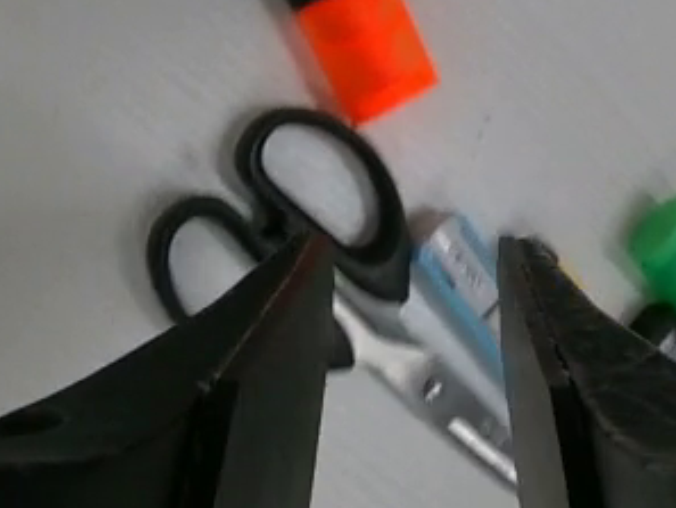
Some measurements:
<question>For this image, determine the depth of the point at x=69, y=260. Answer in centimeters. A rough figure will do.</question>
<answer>21 centimeters</answer>
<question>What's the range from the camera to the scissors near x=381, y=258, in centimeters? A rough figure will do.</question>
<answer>23 centimeters</answer>
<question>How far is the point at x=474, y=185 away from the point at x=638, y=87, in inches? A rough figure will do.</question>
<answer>3 inches</answer>
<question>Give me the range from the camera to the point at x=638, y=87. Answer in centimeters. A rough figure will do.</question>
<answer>26 centimeters</answer>
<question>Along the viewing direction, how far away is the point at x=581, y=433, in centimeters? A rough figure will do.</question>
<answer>7 centimeters</answer>
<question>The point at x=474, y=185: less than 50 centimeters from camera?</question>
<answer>yep</answer>
